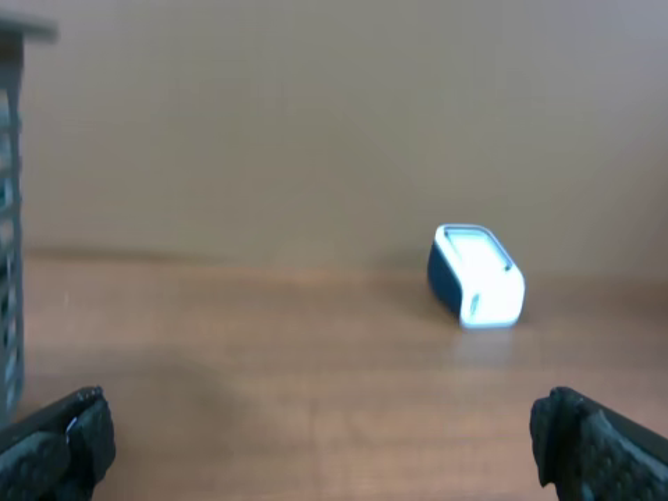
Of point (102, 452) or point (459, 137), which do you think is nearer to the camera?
point (102, 452)

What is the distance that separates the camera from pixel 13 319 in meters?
0.276

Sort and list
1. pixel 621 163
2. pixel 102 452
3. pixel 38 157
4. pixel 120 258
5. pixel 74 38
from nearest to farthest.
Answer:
pixel 102 452 < pixel 74 38 < pixel 38 157 < pixel 120 258 < pixel 621 163

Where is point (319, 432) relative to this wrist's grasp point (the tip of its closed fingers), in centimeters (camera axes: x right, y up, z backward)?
(-1.0, -11.5, -27.3)

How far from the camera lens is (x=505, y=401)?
16.97 inches

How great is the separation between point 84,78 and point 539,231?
65.8 cm

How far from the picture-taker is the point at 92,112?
537 mm

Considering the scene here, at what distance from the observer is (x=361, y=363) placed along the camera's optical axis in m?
0.461

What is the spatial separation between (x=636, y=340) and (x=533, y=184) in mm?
248

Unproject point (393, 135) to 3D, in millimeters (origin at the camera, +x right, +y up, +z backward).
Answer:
(79, 153, -605)

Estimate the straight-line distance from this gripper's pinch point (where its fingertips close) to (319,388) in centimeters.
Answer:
33.6

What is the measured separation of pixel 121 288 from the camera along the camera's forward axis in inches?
21.36

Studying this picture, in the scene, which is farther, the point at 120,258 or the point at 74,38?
the point at 120,258

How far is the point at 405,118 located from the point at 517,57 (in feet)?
0.534

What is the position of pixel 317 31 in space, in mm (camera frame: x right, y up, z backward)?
(-19, 262, -539)

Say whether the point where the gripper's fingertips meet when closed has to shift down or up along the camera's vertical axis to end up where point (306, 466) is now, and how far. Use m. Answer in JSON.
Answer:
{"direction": "down", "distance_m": 0.127}

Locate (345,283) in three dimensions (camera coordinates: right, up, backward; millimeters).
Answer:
(16, -45, -627)

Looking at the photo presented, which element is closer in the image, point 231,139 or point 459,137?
point 231,139

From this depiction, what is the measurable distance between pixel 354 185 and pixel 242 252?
183 mm

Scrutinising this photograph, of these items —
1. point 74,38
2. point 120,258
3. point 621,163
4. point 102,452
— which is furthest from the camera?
point 621,163

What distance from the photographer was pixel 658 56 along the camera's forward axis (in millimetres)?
613

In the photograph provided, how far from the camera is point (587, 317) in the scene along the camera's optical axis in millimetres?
614

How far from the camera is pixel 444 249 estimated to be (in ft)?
1.901

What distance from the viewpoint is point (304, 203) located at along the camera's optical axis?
2.050 ft

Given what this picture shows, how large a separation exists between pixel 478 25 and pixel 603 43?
0.179 metres

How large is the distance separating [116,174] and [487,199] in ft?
1.680

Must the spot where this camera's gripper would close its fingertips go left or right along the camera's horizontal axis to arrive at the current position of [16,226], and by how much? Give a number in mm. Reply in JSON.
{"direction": "left", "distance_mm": 186}
